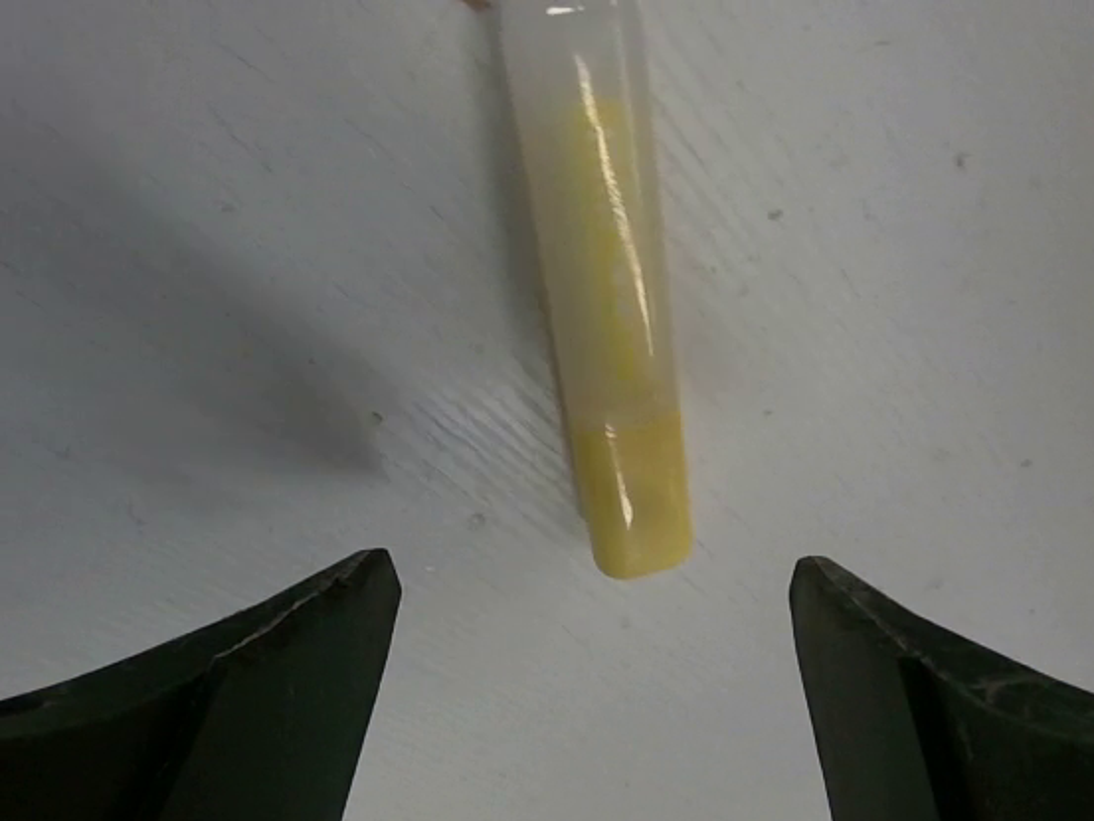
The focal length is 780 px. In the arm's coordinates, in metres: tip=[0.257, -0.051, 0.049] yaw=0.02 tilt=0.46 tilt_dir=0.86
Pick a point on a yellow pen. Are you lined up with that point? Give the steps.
Yellow pen: at (604, 297)
Going straight down, the gripper lands at: (550, 485)
Offset right in the picture ≈ 0.009 m
Offset up in the picture ≈ 0.047 m
Picture right, in the arm's axes = (cos(yaw), sin(yaw)) = (cos(0.02), sin(0.02)) = (1.000, 0.020)
Picture up, in the arm's axes = (-sin(yaw), cos(yaw)) = (-0.020, 1.000)
Move = offset right · picture right + offset up · picture up = 0.009 · (1.000, 0.020) + 0.047 · (-0.020, 1.000) = (0.008, 0.047) m
Goal = tip + move = (0.257, -0.051) + (0.008, 0.047) = (0.265, -0.004) m
Distance to move = √(0.008² + 0.047²) = 0.048 m
Lined up (within 0.02 m)? 0.048 ≥ 0.02, so no
